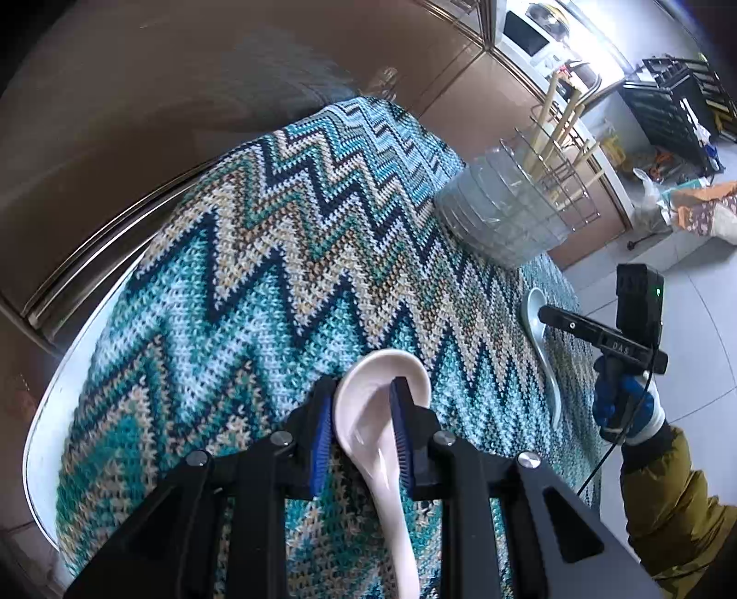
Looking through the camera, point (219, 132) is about 159 mm away.
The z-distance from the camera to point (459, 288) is 218 mm.
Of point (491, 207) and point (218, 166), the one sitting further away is point (491, 207).
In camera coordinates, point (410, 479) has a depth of 68 mm.
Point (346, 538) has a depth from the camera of 93 mm.
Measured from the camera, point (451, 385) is 166 mm away.
